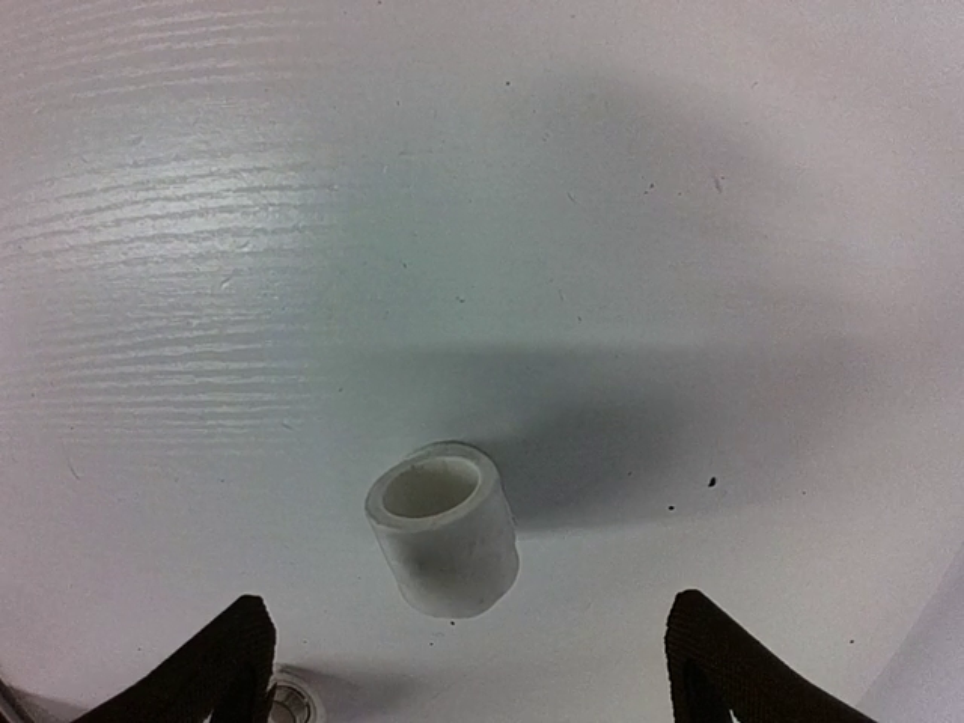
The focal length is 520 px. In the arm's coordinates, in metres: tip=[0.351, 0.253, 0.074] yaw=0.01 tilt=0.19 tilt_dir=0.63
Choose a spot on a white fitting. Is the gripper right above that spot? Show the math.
White fitting: pixel (413, 500)
Spot straight below the gripper: (465, 550)
Error right in the picture ≈ -0.011 m
Error up in the picture ≈ 0.003 m
Picture right, in the arm's axes = (cos(yaw), sin(yaw)) = (cos(0.01), sin(0.01)) = (1.000, 0.010)
Picture up, in the arm's axes = (-sin(yaw), cos(yaw)) = (-0.010, 1.000)
Move = error right × picture right + error up × picture up = -0.011 × (1.000, 0.010) + 0.003 × (-0.010, 1.000) = (-0.011, 0.003) m
New position = tip + move = (0.351, 0.253) + (-0.011, 0.003) = (0.340, 0.256) m
Length of the move = √((-0.011)² + 0.003²) = 0.011 m
Lined up (within 0.02 m)? 0.011 < 0.02, so yes
